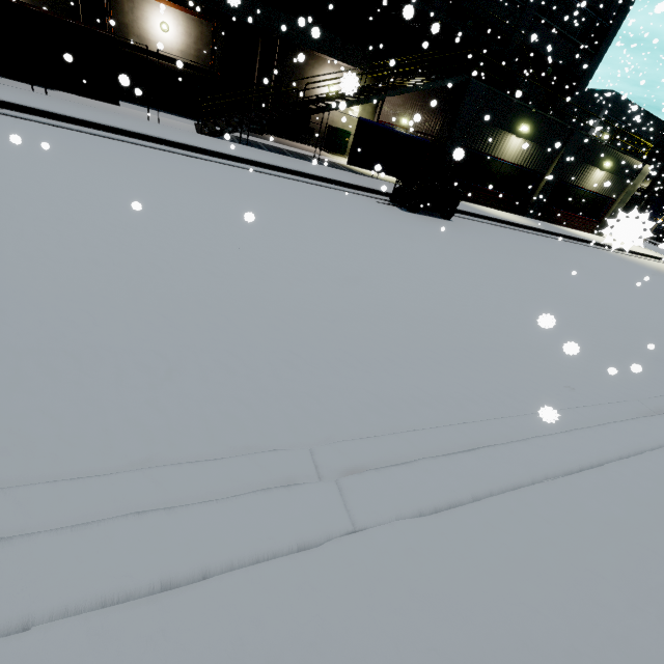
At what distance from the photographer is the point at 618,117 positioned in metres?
48.8

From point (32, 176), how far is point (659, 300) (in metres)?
17.7

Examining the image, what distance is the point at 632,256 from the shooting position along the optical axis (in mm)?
21250

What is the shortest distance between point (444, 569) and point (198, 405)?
2028mm

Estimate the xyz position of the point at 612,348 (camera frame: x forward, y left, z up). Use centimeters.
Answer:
(639, -540, -31)

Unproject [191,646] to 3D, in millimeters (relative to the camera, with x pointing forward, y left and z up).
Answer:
(1351, 572, -1281)

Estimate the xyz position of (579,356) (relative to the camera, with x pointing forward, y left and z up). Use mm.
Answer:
(5629, -4195, -413)

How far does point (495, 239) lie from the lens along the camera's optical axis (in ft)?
42.0

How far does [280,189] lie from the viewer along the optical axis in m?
9.80

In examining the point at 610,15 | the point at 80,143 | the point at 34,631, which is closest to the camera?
the point at 34,631

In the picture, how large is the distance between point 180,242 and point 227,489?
4082 mm

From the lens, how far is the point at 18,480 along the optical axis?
6.27ft

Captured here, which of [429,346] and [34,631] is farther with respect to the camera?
[429,346]

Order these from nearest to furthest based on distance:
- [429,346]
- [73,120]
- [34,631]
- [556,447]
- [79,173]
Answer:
1. [34,631]
2. [556,447]
3. [429,346]
4. [79,173]
5. [73,120]

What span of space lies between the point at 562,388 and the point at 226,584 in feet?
15.6

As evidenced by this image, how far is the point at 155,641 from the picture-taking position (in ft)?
4.38

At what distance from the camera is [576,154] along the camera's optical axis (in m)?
19.8

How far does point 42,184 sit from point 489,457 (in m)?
7.40

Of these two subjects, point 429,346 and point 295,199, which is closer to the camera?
point 429,346

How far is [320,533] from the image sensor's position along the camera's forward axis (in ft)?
5.99

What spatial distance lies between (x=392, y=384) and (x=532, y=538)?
174 centimetres

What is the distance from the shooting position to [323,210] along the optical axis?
30.0ft

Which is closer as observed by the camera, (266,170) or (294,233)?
(294,233)
